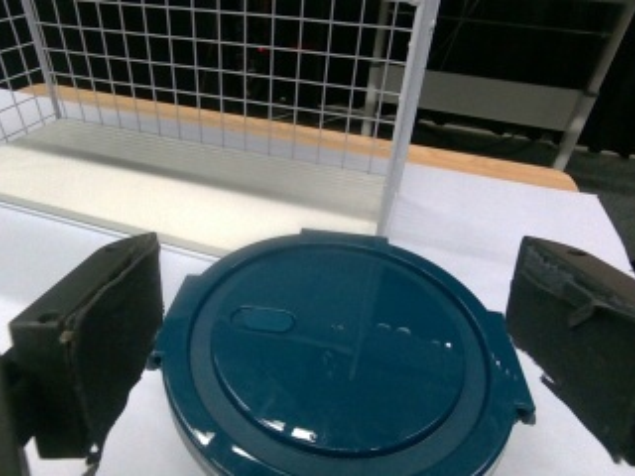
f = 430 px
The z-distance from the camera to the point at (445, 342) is 186 millimetres.
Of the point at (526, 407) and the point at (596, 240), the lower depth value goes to the point at (526, 407).
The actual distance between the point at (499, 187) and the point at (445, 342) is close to 310 millimetres.
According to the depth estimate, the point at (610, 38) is 1448 millimetres from the camera.
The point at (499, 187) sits 451 millimetres from the camera.
